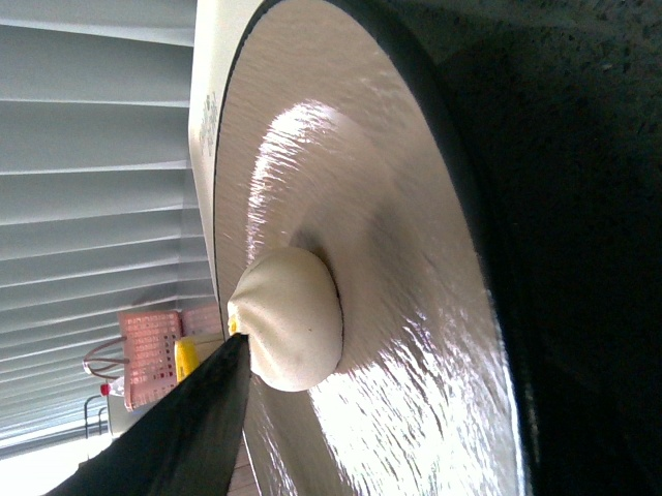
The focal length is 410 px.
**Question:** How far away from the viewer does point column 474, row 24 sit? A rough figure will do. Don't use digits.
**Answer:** Eleven centimetres

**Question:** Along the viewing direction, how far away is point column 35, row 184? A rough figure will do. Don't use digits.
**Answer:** Seventy centimetres

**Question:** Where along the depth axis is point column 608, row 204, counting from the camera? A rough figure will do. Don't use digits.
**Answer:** Eight centimetres

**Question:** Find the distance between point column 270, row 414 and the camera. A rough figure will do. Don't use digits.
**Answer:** Twenty-two centimetres

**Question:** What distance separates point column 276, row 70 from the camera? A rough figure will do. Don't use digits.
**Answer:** Fourteen centimetres

